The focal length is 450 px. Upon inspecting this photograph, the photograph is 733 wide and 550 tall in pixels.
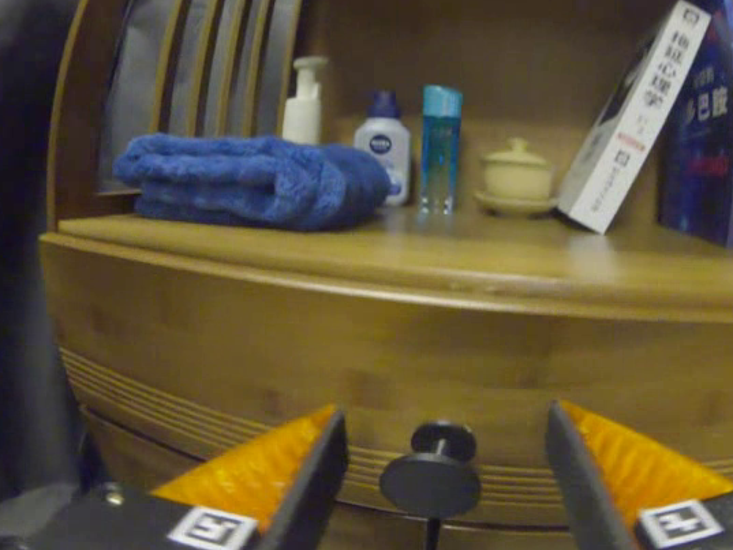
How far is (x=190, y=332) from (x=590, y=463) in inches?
7.01

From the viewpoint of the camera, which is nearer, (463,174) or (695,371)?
(695,371)

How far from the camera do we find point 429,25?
46.9cm

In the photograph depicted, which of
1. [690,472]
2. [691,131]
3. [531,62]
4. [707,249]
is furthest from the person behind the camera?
[531,62]

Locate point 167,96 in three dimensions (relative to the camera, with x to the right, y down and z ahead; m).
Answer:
(-0.180, -0.168, 0.329)

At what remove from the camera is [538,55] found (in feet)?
1.440

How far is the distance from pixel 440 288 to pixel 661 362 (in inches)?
3.74

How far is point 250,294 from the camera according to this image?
0.186 meters

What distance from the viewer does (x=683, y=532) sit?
56 millimetres

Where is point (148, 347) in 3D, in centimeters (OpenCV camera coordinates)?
(-11.8, 4.5, 21.6)

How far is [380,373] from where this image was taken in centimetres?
17.5

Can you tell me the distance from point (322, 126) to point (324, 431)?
48.9 cm

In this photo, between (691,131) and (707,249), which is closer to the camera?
(707,249)

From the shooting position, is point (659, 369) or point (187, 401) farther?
point (187, 401)

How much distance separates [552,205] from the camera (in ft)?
1.276

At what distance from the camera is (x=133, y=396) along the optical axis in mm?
229

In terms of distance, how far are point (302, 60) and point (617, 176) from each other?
0.360 meters

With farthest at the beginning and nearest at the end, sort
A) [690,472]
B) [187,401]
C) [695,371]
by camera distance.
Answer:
[187,401]
[695,371]
[690,472]

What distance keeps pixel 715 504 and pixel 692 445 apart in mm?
114

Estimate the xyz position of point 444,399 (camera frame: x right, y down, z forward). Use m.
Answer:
(0.029, 0.057, 0.170)

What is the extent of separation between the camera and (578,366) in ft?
0.500

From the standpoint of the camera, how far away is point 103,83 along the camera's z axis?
25.8cm

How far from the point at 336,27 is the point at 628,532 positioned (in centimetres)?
62.3
